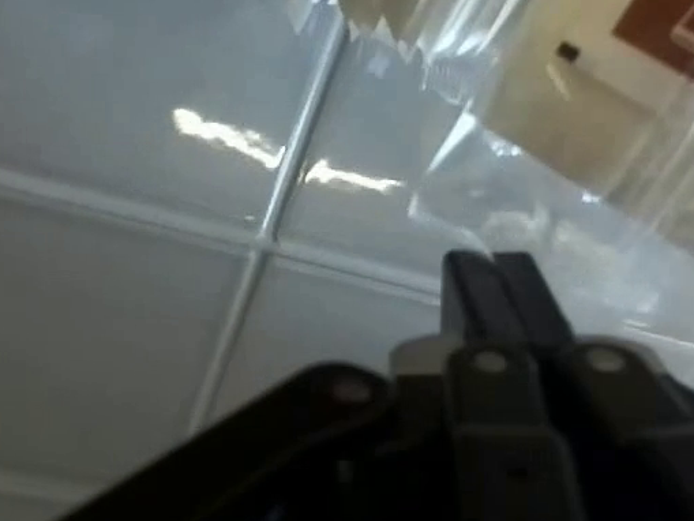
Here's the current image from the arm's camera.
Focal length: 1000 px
Q: Give me the depth of pixel (382, 128). Measure in m. Round it. Reply in plain English.
A: Estimated at 0.32 meters.
Q: For pixel (503, 484) and pixel (117, 3), which is farther from the camera? Reply in plain English.
A: Pixel (117, 3) is more distant.
Q: What's the camera's distance to pixel (36, 171)? Measure in m. Round it. Reply in plain English.
A: Roughly 0.30 meters from the viewpoint.
Q: From the camera's point of view, is pixel (37, 475) more than 0.8 meters away?
A: no
Q: how far away is pixel (36, 171) from pixel (37, 475)
Measure in m. Round it. Reply in plain English.
A: approx 0.11 meters
